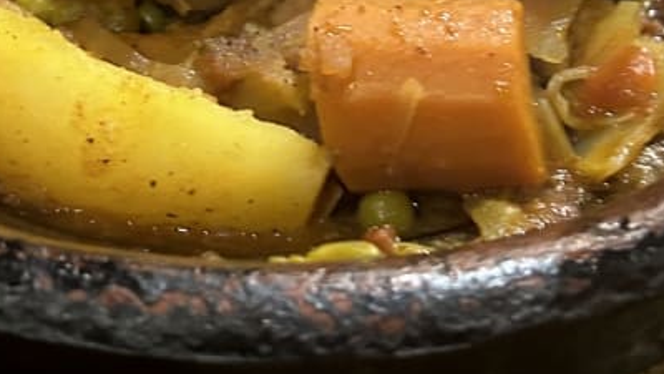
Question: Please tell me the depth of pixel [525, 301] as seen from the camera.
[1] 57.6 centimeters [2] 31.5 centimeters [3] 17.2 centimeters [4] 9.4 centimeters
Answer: 2

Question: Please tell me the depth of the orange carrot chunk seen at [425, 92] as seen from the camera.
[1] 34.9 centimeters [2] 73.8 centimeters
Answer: 1

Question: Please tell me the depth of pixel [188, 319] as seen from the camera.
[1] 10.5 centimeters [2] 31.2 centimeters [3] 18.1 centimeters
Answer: 2

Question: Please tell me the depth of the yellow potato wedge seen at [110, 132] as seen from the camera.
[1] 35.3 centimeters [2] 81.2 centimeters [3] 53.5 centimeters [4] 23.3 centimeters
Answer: 1

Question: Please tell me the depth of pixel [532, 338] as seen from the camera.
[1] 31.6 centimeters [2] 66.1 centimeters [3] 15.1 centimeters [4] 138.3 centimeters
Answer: 1

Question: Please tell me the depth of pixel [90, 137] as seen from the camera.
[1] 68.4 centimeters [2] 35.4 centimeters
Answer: 2

